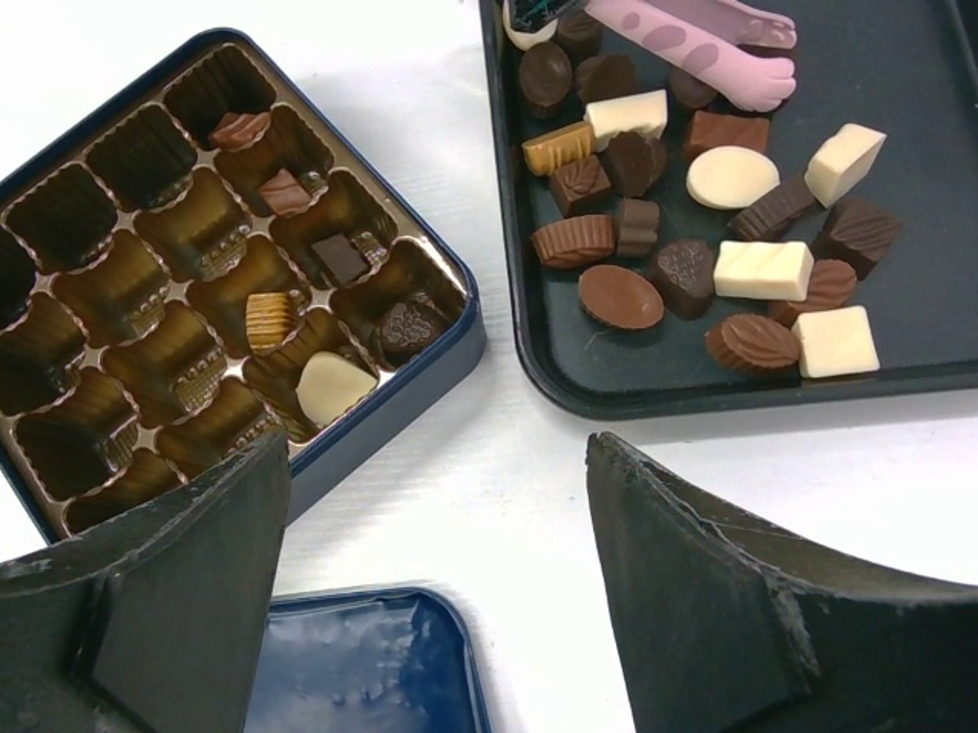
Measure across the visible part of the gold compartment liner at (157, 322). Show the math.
True span: about 17.9 cm
Edges: (1, 441), (362, 167)
Span in the image = sqrt((362 - 1)^2 + (441 - 167)^2) = 453 px
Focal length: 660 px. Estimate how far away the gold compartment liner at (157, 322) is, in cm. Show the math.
Distance from the camera = focal length * true span / span in the image = 660 * 17.9 / 453 = 26.1 cm
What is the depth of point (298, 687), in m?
0.269
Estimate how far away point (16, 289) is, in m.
0.314
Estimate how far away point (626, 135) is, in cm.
29.8
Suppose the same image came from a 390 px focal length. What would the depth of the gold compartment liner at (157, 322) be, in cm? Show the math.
Distance from the camera = focal length * true span / span in the image = 390 * 17.9 / 453 = 15.4 cm
